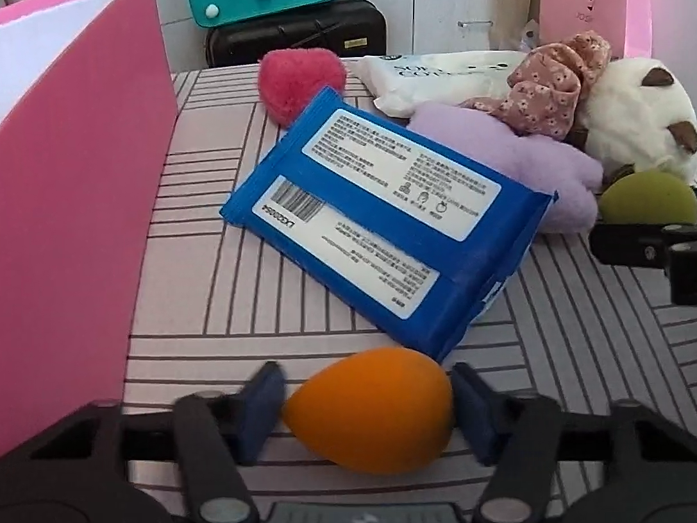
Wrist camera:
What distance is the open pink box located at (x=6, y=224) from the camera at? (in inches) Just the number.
3.9
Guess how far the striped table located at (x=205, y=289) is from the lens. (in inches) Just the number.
7.9
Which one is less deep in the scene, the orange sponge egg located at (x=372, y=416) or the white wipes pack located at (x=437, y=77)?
orange sponge egg
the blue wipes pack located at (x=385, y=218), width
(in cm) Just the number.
8.0
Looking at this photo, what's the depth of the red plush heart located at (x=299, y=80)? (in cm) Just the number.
27.4
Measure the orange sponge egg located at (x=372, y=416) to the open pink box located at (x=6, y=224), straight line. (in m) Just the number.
0.110
